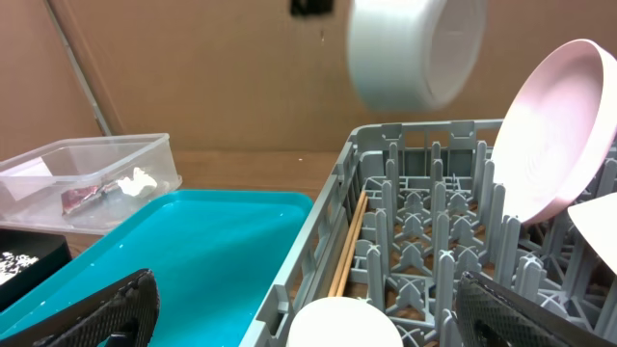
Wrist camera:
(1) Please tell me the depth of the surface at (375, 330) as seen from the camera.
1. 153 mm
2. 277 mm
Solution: 1. 153 mm
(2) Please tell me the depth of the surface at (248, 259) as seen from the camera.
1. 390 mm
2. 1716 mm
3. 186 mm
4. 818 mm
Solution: 1. 390 mm
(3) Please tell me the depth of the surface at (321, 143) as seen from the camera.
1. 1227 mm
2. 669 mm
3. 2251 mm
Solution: 2. 669 mm
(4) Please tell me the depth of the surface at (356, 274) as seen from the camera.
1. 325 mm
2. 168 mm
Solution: 1. 325 mm
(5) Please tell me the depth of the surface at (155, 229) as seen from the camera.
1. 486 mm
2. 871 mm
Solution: 1. 486 mm
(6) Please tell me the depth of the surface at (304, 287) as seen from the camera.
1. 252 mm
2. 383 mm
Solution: 1. 252 mm
